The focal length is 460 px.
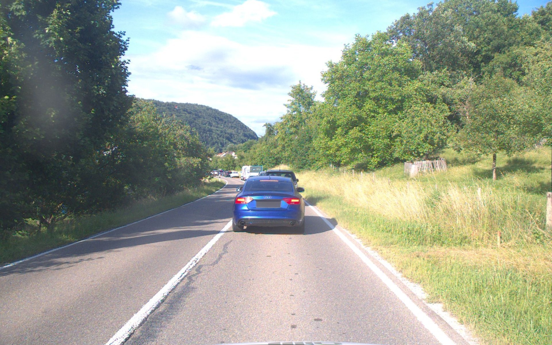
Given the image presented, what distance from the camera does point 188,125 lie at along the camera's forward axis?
40.2m

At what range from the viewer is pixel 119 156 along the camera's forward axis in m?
18.3

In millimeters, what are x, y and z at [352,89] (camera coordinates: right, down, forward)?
(6071, -6489, 39227)

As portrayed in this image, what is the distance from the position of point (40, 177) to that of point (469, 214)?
33.7ft

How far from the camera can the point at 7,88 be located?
32.1 feet

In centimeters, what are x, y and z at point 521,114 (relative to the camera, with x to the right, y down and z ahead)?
(759, -165, 1461)

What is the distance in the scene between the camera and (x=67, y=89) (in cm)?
1231

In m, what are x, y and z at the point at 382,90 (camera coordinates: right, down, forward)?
(8.49, -6.29, 38.55)

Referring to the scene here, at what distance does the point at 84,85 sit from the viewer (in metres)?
12.6

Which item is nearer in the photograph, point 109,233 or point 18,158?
point 18,158

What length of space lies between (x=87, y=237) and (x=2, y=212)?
1.88 m

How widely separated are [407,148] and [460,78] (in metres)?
29.9

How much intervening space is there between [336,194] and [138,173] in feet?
36.6

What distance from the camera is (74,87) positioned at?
39.8 ft

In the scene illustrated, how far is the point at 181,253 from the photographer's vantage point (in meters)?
8.51

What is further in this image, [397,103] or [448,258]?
[397,103]

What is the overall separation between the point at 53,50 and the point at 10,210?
394 cm

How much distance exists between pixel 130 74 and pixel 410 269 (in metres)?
10.6

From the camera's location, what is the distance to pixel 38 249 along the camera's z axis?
8.56 m

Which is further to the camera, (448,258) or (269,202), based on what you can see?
(269,202)

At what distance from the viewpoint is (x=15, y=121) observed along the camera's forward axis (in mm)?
10009

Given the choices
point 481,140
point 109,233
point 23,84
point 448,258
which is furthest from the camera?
point 481,140

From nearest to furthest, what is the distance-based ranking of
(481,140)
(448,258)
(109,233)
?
1. (448,258)
2. (109,233)
3. (481,140)
